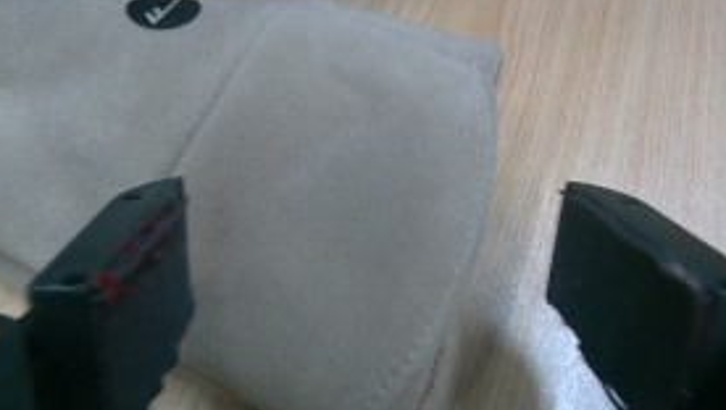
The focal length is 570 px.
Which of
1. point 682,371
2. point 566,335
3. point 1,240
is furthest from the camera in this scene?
point 566,335

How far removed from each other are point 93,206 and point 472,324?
7.5 cm

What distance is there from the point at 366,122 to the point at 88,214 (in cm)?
5.1

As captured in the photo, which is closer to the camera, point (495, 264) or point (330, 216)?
point (330, 216)

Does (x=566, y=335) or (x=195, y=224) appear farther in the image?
(x=566, y=335)

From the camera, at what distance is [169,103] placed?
4.12 inches

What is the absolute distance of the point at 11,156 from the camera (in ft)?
0.344

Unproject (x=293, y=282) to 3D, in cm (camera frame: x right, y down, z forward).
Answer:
(-1.2, 1.4, 9.9)

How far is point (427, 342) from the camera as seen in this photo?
0.096 meters

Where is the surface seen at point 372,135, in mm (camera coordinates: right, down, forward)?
(1, -13, 106)

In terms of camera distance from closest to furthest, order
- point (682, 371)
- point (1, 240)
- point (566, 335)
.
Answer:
point (682, 371) < point (1, 240) < point (566, 335)

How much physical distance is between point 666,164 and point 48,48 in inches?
5.46

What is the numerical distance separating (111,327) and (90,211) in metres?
0.034

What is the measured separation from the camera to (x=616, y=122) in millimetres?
147

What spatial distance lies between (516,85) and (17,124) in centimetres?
11.8

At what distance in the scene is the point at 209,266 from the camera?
8.9cm

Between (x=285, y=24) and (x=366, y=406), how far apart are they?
0.236 feet

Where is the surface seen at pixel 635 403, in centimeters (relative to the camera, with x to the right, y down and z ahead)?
(3.7, 2.7, 8.1)

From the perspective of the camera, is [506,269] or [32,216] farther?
[506,269]

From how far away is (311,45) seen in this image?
110 mm

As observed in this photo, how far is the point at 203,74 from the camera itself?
10.6 cm

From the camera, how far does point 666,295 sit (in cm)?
7.3

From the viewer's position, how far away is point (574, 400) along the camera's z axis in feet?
0.362
